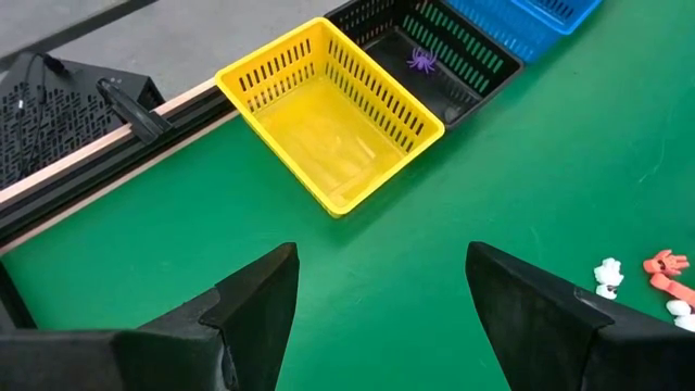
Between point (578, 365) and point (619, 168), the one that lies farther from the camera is point (619, 168).
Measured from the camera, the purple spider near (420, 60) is 361 mm away.
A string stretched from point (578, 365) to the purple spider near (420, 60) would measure 348 mm.
